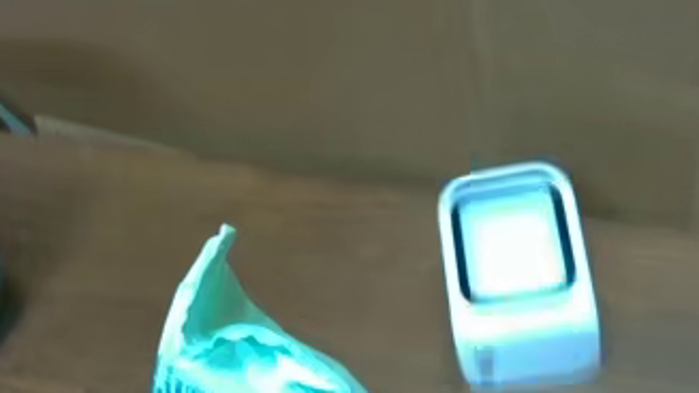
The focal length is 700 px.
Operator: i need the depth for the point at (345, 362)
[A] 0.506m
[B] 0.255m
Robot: A
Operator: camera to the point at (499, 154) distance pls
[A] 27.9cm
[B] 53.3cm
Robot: B
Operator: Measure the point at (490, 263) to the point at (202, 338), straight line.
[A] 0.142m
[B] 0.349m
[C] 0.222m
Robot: B
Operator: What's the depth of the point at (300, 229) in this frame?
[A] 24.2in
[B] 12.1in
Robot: A
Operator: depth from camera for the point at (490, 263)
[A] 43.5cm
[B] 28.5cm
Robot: A
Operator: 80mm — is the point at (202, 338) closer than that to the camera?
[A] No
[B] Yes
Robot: A
